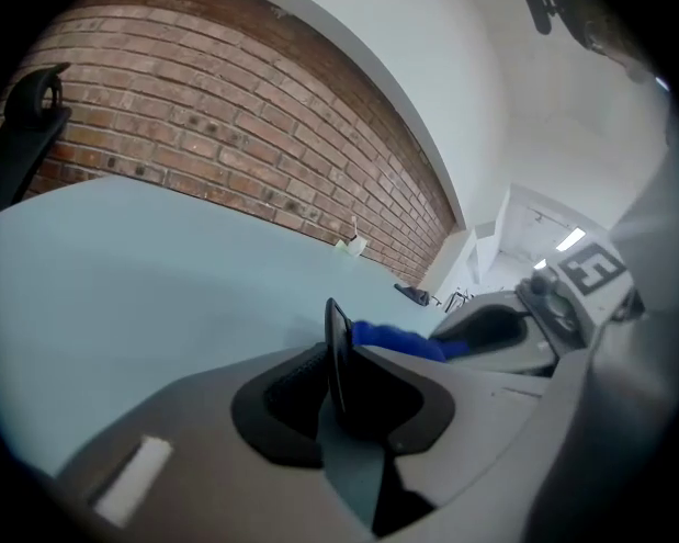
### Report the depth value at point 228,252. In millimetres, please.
240 mm.

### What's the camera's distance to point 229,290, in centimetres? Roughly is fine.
17 cm.

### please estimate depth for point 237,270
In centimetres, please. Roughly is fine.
22 cm.

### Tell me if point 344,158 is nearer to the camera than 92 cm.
Yep.

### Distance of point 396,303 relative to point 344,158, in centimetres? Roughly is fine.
57 cm.

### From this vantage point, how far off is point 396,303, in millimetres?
456 mm.

